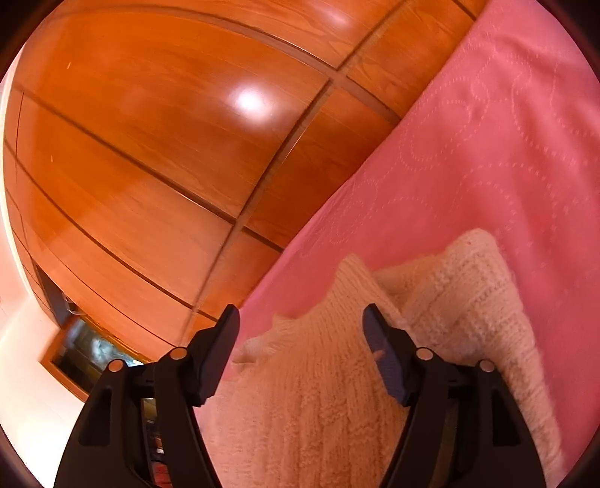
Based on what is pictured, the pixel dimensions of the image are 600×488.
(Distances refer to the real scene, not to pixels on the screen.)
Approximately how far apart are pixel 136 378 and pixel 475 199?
0.714ft

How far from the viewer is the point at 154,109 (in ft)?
1.206

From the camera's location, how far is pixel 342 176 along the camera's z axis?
1.440 feet

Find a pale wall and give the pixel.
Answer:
(22,375)

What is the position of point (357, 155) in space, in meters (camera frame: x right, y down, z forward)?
(0.112, -0.186, 0.413)

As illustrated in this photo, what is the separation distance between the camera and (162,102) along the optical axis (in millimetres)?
360

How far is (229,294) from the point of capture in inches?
25.50

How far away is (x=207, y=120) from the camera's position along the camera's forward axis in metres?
0.388

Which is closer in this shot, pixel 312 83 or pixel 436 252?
pixel 436 252

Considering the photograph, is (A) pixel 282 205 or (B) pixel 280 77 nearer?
(B) pixel 280 77

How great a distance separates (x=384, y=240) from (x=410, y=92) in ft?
1.102

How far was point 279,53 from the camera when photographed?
1.015 ft

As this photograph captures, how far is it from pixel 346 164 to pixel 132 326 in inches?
44.12

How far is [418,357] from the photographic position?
0.237 ft

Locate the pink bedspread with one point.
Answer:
(488, 131)

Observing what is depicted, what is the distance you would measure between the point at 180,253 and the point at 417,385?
0.633 meters

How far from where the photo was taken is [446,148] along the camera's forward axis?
0.182 metres

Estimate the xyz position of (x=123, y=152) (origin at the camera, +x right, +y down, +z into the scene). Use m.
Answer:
(-0.449, -0.252, 0.422)

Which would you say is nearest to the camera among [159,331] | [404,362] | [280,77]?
[404,362]
